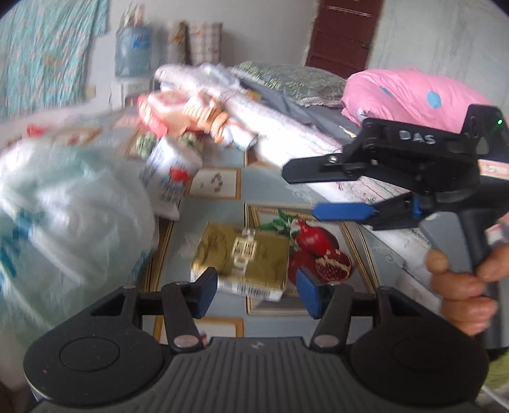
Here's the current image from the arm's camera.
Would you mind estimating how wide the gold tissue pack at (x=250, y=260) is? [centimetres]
About 7.4 centimetres, judging by the image.
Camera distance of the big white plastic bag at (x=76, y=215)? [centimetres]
Somewhere near 12.3 centimetres.
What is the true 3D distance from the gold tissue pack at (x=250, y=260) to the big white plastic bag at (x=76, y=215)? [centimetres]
13.3 centimetres or so.
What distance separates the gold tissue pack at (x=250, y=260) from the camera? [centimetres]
About 18.7 centimetres.
